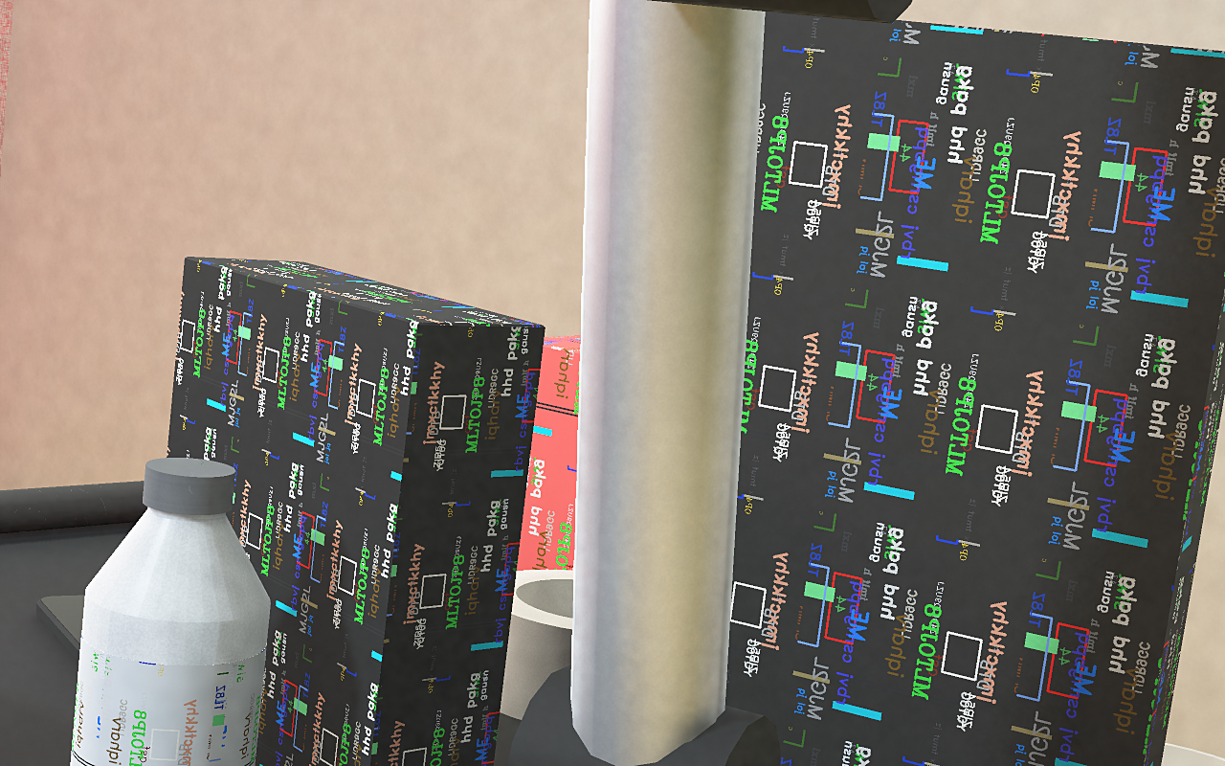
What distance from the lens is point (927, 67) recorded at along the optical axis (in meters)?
0.658

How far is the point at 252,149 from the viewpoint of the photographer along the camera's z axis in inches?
156.15

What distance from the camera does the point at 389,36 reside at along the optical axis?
3752mm

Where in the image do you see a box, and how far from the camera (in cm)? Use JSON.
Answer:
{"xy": [365, 499], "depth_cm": 66.1}

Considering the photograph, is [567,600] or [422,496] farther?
[567,600]

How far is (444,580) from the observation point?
0.666 metres

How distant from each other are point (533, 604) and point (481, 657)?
0.259 meters

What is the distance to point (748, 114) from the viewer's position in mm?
471

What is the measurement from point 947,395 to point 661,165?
233 millimetres

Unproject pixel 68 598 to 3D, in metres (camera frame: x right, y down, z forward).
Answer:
(-0.276, 0.109, 0.949)

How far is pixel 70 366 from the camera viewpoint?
4.304 metres

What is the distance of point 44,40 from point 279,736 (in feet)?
12.740

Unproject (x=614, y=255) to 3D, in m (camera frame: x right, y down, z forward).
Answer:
(0.001, -0.033, 0.477)

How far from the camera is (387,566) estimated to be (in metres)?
0.651

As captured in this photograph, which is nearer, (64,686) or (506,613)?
(506,613)

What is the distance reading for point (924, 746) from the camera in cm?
67.8

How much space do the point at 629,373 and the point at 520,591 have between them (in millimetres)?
460

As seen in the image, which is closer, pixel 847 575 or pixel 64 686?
pixel 847 575
